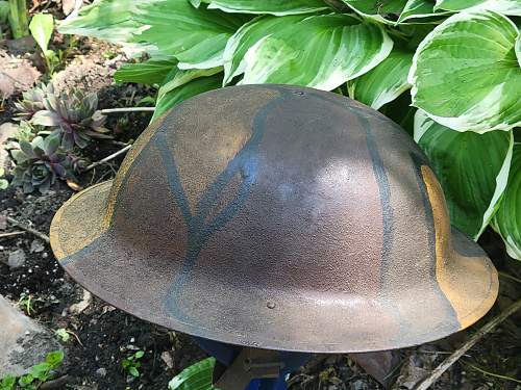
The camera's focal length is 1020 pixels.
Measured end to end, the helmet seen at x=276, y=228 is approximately 264 mm.
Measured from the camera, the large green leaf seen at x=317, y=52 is 833 mm away.
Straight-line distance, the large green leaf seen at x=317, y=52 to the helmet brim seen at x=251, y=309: 287 mm.
